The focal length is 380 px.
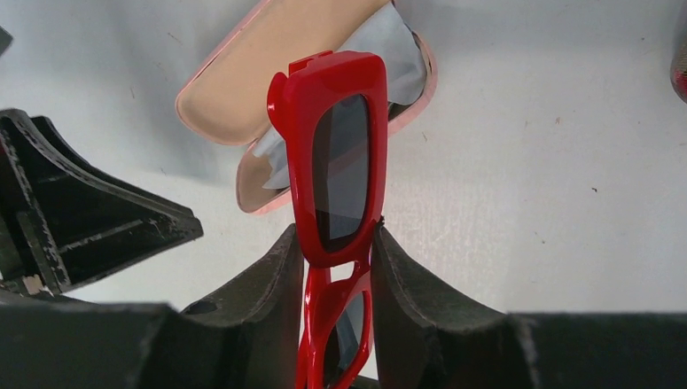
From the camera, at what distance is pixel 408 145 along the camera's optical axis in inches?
9.91

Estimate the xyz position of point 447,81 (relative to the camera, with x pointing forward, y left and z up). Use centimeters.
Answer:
(23.0, -6.3, 6.9)

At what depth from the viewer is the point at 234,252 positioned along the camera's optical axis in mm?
336

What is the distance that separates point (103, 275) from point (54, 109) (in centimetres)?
23.2

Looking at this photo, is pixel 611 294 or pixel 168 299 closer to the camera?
pixel 611 294

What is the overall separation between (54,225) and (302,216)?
174 millimetres

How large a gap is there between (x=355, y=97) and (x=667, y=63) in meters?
0.18

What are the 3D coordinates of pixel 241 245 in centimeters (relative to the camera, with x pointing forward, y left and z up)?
(33.1, 8.8, -4.4)

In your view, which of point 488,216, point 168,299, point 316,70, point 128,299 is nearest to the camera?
point 316,70

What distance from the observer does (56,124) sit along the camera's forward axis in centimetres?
36.4

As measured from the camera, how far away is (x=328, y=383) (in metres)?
0.15

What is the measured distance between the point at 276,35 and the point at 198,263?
0.23 m

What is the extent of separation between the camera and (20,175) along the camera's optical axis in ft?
0.63

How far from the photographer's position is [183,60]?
290mm

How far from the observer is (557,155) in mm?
223

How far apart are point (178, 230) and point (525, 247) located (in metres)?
0.23

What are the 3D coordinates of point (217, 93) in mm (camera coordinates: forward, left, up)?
(259, 86, 69)

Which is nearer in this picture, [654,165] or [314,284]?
[314,284]

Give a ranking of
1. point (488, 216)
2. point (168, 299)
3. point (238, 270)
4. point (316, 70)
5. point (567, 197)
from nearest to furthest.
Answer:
1. point (316, 70)
2. point (567, 197)
3. point (488, 216)
4. point (238, 270)
5. point (168, 299)

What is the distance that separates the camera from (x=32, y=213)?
0.643 ft

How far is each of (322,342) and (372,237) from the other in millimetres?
45

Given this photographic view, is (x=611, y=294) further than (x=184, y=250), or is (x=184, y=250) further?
(x=184, y=250)

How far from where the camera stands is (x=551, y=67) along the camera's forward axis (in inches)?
8.23
